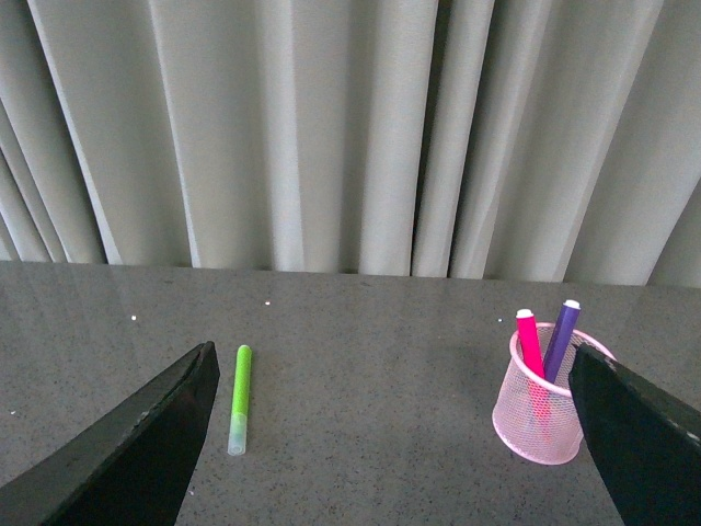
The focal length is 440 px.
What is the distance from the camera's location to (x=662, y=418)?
7.4cm

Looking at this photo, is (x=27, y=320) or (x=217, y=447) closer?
(x=217, y=447)

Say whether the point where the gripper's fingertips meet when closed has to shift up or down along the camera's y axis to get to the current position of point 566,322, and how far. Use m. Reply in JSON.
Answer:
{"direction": "down", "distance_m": 0.026}

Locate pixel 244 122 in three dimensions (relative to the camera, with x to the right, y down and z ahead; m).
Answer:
(-0.140, -0.195, 0.578)

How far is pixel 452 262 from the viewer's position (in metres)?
0.669

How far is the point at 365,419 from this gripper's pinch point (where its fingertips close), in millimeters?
349

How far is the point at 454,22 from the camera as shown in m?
0.481

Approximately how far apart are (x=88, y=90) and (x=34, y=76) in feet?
0.208

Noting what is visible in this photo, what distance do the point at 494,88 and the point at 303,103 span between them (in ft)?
0.758

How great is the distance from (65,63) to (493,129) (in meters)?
0.509

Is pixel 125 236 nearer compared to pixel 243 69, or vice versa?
pixel 243 69

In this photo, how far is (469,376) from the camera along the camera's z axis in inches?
19.18

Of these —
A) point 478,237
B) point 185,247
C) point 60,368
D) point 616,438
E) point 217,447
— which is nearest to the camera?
point 616,438

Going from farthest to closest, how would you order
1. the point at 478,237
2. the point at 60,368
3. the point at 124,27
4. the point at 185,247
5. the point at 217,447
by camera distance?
the point at 185,247
the point at 478,237
the point at 124,27
the point at 60,368
the point at 217,447

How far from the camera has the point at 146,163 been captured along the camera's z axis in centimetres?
60.2

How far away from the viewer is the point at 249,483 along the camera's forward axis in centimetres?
36.3

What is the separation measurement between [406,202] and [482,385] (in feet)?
0.851

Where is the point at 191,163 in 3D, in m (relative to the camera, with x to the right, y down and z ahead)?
(-0.206, -0.136, 0.563)

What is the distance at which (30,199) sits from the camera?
0.590 meters

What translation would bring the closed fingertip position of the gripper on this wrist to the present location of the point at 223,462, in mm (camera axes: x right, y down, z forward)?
(-119, 147, 276)

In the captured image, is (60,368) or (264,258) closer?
(60,368)

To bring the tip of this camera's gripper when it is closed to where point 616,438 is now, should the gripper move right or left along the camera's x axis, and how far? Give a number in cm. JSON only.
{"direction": "right", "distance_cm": 4.3}

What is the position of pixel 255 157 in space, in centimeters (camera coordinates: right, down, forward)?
(-13.2, -15.7, 61.1)

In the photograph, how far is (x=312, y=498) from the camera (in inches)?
13.95

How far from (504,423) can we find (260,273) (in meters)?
0.400

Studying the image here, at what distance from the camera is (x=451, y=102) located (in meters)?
0.522

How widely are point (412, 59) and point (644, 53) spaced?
268 mm
